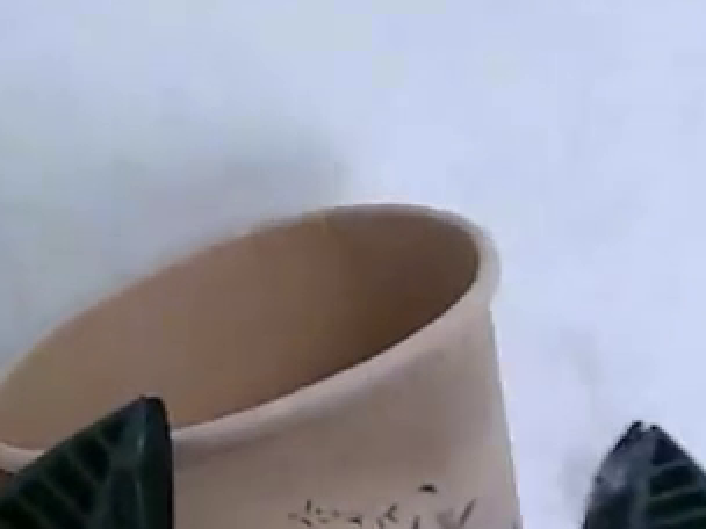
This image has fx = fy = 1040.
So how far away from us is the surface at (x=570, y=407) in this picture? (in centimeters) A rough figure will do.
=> 20 centimeters.
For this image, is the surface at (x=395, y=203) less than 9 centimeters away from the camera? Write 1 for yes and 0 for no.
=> 0
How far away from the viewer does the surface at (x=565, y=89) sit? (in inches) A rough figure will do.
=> 7 inches.
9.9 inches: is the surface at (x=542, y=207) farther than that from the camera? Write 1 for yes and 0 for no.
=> 0
